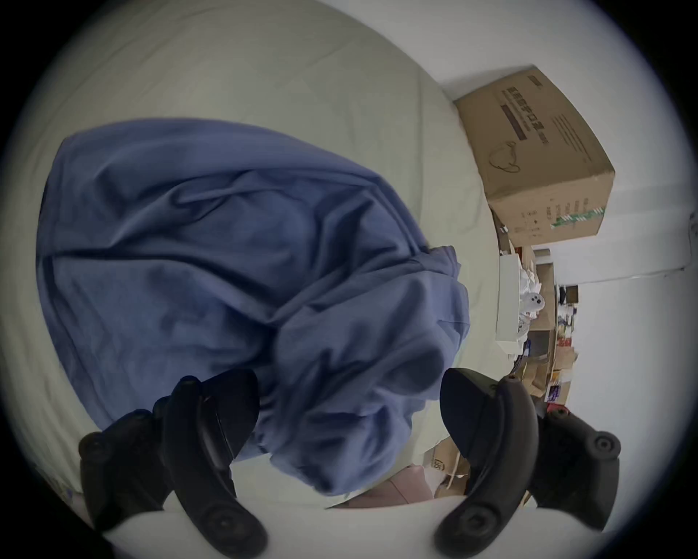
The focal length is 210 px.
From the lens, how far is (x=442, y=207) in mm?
304

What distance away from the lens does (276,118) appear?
5.64 inches

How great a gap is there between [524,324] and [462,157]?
51.1 centimetres

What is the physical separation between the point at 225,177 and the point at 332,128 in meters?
0.149

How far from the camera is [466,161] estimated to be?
1.536 feet

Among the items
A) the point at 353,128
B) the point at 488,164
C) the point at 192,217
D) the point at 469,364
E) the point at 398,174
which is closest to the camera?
the point at 192,217

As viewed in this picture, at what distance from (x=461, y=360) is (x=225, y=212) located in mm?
375

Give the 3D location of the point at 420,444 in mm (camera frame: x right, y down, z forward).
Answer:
(105, 242, 231)

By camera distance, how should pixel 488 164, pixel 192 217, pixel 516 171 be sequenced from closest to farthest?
pixel 192 217, pixel 516 171, pixel 488 164

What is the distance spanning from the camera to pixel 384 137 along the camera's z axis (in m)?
0.232

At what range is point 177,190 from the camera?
3.63 inches

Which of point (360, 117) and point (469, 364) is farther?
point (469, 364)

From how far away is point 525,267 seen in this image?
0.846 metres

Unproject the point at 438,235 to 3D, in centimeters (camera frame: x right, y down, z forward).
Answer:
(13.2, -6.7, 28.3)

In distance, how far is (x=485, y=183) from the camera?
1.828 feet

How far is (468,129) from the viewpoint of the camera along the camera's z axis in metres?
0.603

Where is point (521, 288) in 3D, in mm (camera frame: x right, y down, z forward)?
(520, 24, 482)

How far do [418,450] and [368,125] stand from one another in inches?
18.13

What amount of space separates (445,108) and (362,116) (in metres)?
0.563

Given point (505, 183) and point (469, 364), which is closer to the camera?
point (469, 364)

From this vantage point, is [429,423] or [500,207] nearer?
[429,423]

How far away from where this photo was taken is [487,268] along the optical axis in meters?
0.438

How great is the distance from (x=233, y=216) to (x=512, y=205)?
786 millimetres
